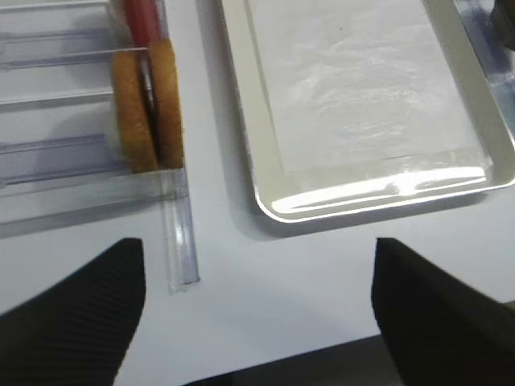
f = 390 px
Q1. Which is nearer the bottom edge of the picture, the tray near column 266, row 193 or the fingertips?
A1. The fingertips are nearer the bottom of the picture than the tray near column 266, row 193.

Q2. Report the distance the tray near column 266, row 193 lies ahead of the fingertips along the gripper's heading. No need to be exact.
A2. 0.21 meters ahead.

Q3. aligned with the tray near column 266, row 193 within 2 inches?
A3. No

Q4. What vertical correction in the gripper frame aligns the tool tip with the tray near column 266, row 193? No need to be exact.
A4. Move the gripper 0.07 meters down.

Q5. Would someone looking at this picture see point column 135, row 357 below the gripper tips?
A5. Yes.

